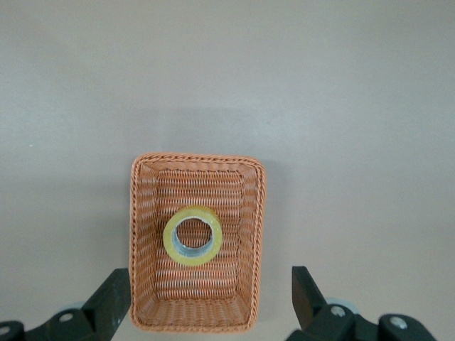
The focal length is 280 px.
(1) How far off is the basket at (x=212, y=296) from whoever took this picture?
[a] 41.0 inches
[b] 133.6 inches
[c] 22.7 inches
[d] 74.0 inches
Solution: [c]
(2) gripper aperture needed for the tape at (x=185, y=255)?
[a] 6.5 inches
[b] 4.3 inches
Solution: [b]
(3) What distance is the tape at (x=185, y=255) from the camera at?
[a] 6.5 inches
[b] 20.7 inches
[c] 11.6 inches
Solution: [b]
